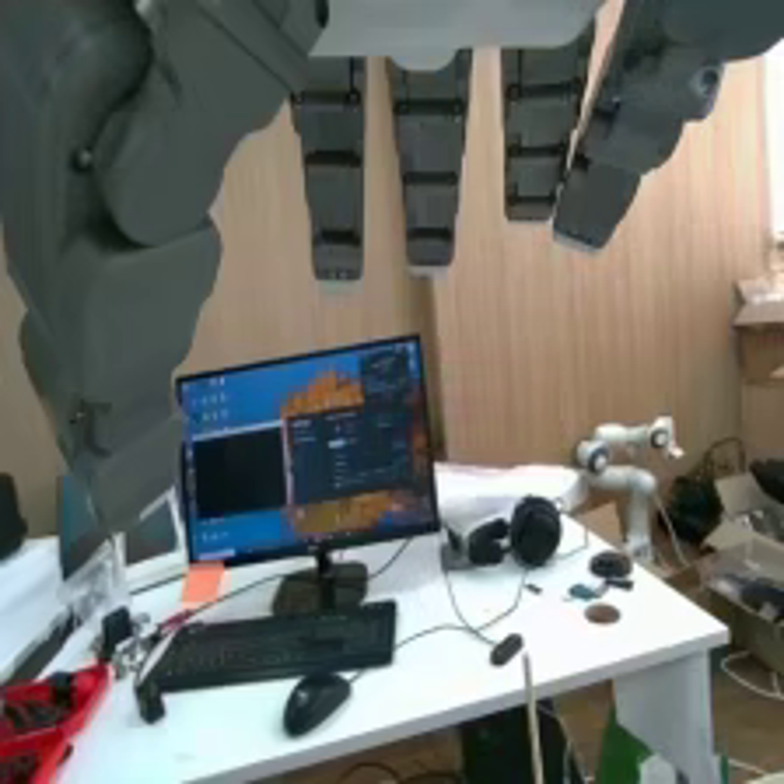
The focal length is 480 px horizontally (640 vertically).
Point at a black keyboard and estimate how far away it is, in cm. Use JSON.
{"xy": [358, 638], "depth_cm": 85.5}
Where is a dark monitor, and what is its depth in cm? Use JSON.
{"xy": [323, 453], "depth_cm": 104.2}
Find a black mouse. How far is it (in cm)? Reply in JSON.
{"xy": [313, 698], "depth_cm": 70.1}
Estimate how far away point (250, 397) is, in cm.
105.4
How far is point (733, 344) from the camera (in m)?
2.967
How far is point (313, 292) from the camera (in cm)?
268.2
